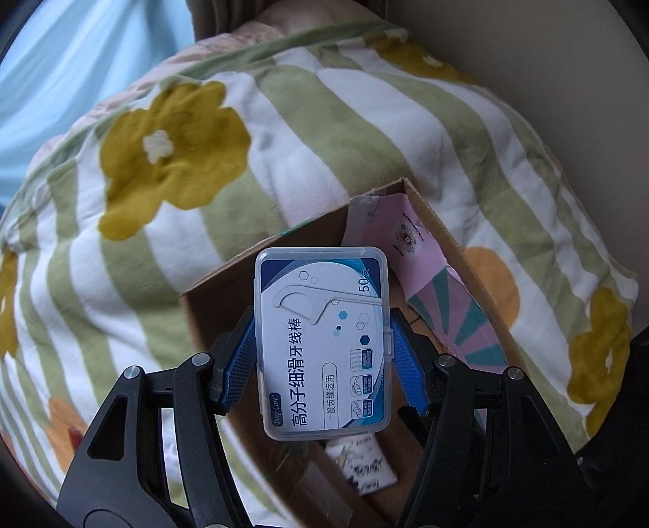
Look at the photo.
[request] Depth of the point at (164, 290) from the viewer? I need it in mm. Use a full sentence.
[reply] From the lens, the point at (164, 290) is about 214mm away.
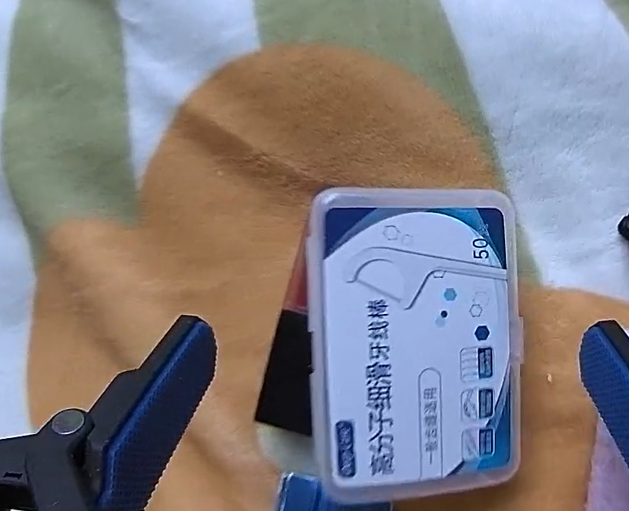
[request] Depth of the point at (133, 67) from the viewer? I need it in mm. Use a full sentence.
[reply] From the lens, the point at (133, 67) is about 188mm away.
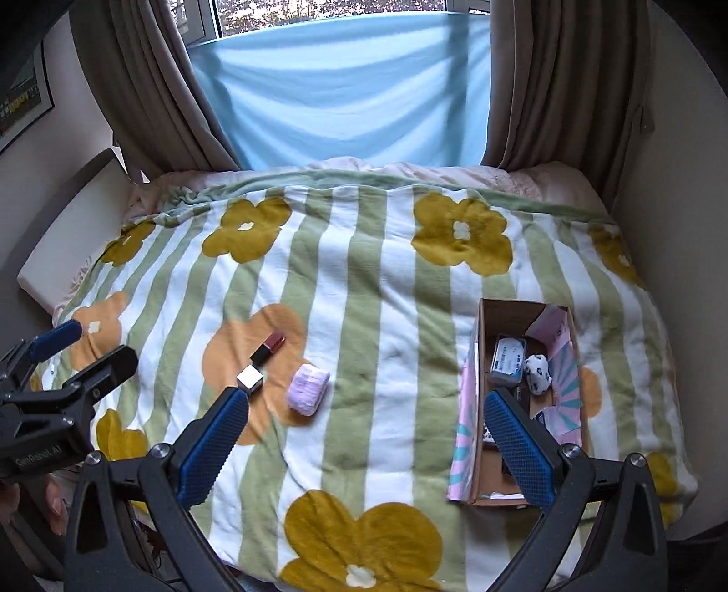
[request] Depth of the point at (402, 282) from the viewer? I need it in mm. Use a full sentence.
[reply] From the lens, the point at (402, 282) is about 553mm away.
